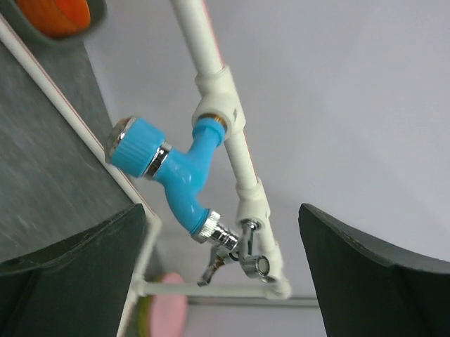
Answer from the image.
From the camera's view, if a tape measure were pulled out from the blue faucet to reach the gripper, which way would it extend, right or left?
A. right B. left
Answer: A.
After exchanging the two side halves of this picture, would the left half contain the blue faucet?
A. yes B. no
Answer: B.
